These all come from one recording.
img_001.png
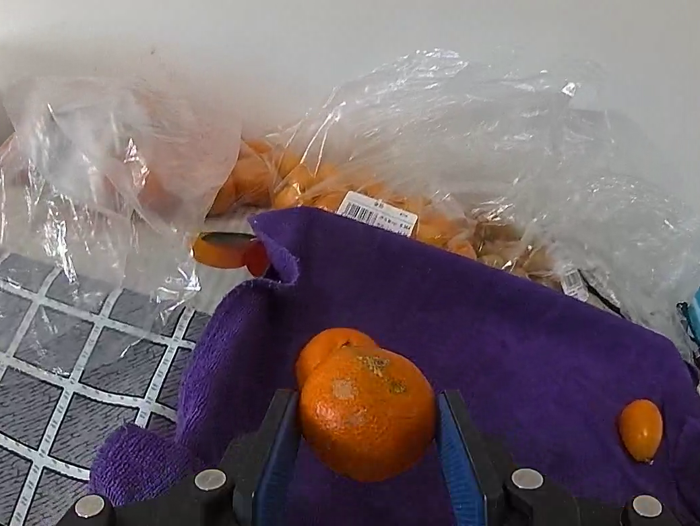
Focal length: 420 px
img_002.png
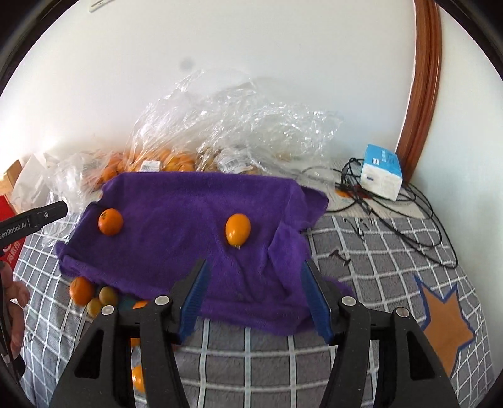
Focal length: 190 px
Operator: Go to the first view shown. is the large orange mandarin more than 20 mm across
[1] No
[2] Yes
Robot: [2] Yes
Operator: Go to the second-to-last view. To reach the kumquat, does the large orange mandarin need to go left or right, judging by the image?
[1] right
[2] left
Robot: [1] right
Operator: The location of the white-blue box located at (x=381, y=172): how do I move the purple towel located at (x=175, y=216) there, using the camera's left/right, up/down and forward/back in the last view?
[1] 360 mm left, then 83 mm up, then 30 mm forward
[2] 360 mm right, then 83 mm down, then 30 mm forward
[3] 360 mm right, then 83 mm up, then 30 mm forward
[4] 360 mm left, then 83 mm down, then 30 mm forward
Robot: [3] 360 mm right, then 83 mm up, then 30 mm forward
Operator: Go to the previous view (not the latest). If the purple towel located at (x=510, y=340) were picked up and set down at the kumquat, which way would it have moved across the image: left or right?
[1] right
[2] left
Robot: [1] right
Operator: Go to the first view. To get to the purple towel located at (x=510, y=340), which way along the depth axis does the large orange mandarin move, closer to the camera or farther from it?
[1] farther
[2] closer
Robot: [1] farther
